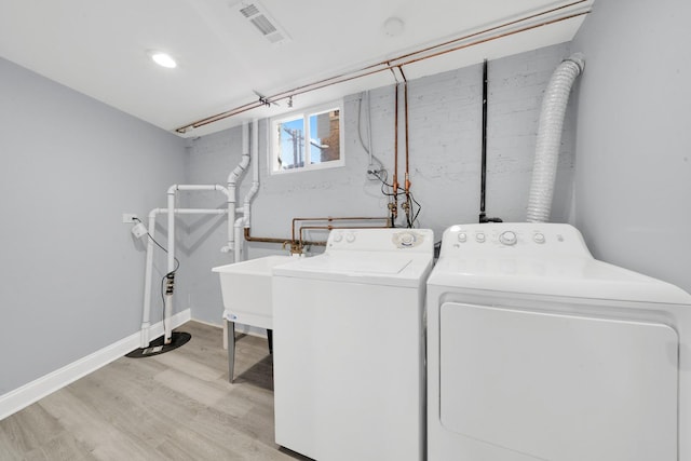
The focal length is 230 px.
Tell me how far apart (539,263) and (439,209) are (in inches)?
32.5

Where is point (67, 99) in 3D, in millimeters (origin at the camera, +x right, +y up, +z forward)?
(-2305, 1083, 1900)

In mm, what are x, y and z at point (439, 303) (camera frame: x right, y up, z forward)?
(360, -280, 873)

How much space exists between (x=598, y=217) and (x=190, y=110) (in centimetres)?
332

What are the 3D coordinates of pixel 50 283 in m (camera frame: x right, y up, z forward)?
(-2.31, -0.41, 1.80)

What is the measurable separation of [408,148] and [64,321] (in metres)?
3.15

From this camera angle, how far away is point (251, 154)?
2568mm

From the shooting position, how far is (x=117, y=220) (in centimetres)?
224

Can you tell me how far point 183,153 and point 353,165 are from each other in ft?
7.80

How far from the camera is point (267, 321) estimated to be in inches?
62.7

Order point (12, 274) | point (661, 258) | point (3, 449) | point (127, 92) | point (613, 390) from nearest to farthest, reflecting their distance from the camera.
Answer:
point (613, 390)
point (661, 258)
point (3, 449)
point (12, 274)
point (127, 92)

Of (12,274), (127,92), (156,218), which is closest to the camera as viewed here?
(12,274)

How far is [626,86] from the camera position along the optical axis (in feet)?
3.22

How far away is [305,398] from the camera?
1139mm

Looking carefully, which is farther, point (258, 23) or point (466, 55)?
point (466, 55)

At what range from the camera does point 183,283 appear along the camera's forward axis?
9.64 feet

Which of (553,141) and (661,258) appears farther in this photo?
(553,141)

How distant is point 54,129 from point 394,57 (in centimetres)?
271

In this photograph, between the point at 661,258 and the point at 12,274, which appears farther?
the point at 12,274

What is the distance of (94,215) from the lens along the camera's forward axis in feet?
6.80

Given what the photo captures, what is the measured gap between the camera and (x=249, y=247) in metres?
2.63

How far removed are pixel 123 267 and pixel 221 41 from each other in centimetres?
229

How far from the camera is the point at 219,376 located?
1881 millimetres
